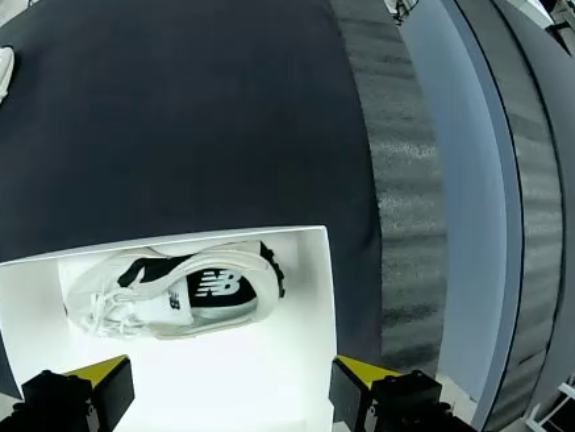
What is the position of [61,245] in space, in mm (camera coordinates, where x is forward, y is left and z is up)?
(320, 341, -34)

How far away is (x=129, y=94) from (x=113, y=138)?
0.247ft

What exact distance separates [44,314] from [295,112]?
459mm

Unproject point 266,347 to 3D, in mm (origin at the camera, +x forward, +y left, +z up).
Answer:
(345, 24, -175)

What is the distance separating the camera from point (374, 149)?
1.236 ft

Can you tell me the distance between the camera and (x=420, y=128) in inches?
15.32

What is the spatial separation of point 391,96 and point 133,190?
40.5 centimetres

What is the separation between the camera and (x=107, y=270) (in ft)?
0.920

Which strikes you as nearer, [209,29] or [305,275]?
[305,275]

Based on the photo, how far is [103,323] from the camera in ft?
0.823

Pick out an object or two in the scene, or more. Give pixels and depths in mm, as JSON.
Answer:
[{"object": "boxed shoe", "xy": [176, 295], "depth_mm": 264}, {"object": "shoebox", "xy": [211, 408], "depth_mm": 330}]

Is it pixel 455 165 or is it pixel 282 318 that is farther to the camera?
pixel 455 165

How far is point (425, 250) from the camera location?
382mm

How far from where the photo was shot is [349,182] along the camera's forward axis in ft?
1.214

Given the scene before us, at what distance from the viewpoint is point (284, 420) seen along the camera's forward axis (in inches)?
13.43

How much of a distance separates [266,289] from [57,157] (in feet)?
1.270

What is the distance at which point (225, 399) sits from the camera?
33.3cm
